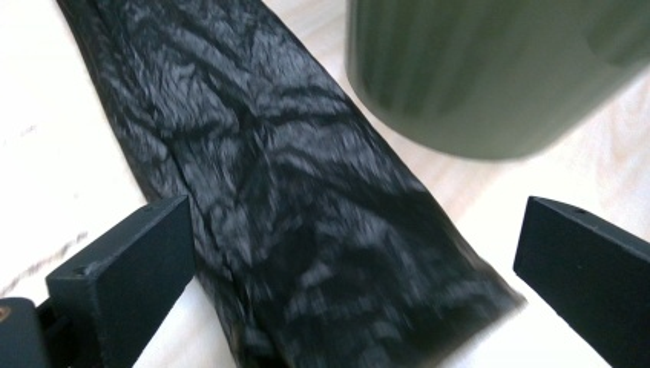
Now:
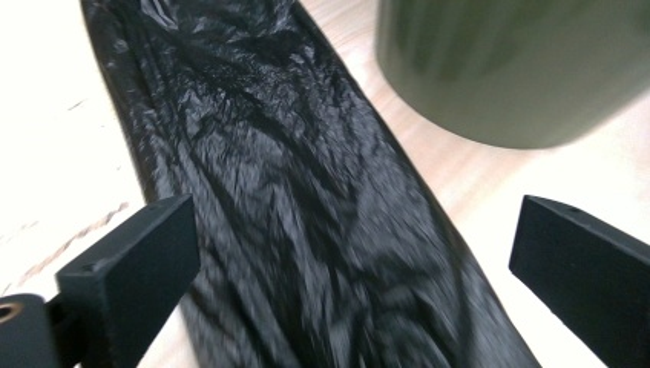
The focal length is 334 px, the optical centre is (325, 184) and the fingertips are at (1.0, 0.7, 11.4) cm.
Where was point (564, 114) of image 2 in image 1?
[532, 126]
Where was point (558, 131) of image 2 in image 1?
[527, 140]
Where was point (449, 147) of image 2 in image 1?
[423, 162]
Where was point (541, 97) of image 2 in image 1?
[509, 110]
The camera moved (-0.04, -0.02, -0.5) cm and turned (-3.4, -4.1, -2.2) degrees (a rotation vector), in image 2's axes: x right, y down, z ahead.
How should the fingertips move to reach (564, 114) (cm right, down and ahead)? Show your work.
Same point in image 1: (532, 126)
Lens distortion: small
With the camera's turn undone = (532, 126) rotated by (3.4, 4.1, 2.2) degrees = (572, 111)
Shift in x = 572 - 564 = 8 px, too small to triangulate
Depth by eye ≈ 16.2 cm
Right of the camera ≈ 11.8 cm
Down from the camera ≈ -3.4 cm
From the fingertips = (right, down, depth) - fingertips = (11.8, -3.4, 16.2) - (1.0, 0.7, 11.4) = (10.8, -4.1, 4.8) cm
Would closing now pinch that exact spot? no
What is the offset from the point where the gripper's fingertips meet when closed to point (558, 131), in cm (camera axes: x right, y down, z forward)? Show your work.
Same point in image 1: (527, 140)
Lens distortion: small
With the camera's turn undone = (527, 140) rotated by (3.4, 4.1, 2.2) degrees = (565, 126)
Shift in x = 565 - 558 = 7 px, too small to triangulate
Depth by eye ≈ 17.6 cm
Right of the camera = (x - centre x) * depth / focal length = (558 - 325) * 17.6 / 334 = 12.3 cm
Down from the camera = (y - centre y) * depth / focal length = (131 - 184) * 17.6 / 334 = -2.8 cm
From the fingertips = (right, down, depth) - fingertips = (12.3, -2.8, 17.6) - (1.0, 0.7, 11.4) = (11.3, -3.5, 6.2) cm
Would closing now pinch that exact spot? no
